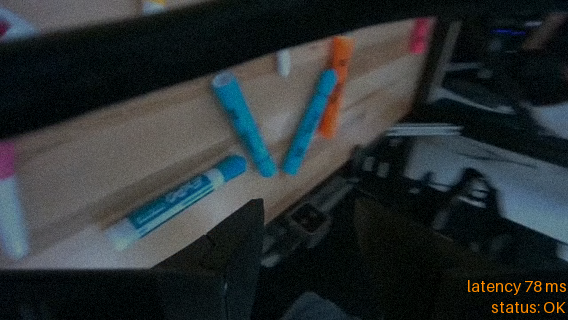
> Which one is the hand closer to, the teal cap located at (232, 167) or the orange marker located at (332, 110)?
The teal cap
